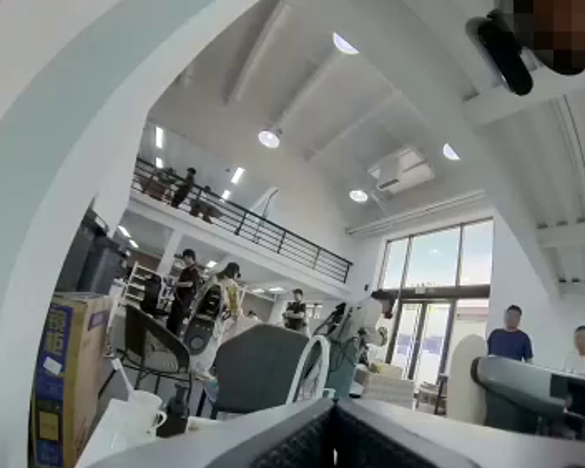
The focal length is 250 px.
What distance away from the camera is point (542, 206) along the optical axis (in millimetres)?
1855

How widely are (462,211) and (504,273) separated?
1.79 m

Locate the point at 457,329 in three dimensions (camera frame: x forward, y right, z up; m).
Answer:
(4.279, 3.428, -1.911)

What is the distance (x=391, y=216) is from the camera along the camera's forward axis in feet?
20.80

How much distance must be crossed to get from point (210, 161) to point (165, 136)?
124.3cm

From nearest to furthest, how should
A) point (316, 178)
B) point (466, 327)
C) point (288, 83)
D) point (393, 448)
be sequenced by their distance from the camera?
point (393, 448) < point (466, 327) < point (288, 83) < point (316, 178)

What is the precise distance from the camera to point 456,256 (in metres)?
5.02

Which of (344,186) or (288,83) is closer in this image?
(288,83)

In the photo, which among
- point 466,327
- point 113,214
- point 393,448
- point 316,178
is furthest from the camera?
point 316,178

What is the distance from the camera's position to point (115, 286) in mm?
2796

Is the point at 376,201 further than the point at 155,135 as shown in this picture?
Yes

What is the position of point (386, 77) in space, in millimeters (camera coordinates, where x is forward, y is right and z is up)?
(1339, 519, 946)

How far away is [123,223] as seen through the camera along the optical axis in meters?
5.23

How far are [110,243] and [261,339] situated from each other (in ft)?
4.17

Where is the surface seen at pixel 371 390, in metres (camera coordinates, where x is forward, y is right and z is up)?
(1.711, 0.623, -1.266)

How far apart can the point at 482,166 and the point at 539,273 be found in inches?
87.16

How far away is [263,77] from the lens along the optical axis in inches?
206.14

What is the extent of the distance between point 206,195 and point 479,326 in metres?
6.82

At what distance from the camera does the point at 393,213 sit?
20.869 feet

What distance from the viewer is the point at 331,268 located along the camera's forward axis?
7252 mm

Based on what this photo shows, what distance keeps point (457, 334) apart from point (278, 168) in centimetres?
587.3

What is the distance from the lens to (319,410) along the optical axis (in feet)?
0.27

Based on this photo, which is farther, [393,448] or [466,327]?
[466,327]
